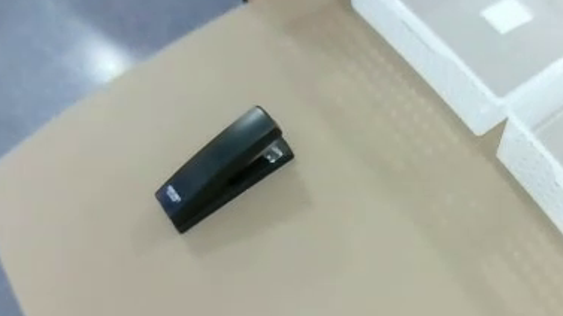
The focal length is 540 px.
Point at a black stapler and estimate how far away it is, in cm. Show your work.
Position in the image: (250, 149)
Edge pixels: (162, 207), (280, 128)
Size in pixels = sqrt((280 - 162)^2 + (207 - 128)^2) = 142 px
Real size: about 11.3 cm
Depth = focal length * real size / size in pixels = 540 * 11.3 / 142 = 43.0 cm
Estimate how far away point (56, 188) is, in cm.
46.4
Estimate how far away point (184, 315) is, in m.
0.424
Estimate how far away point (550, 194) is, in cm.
41.9
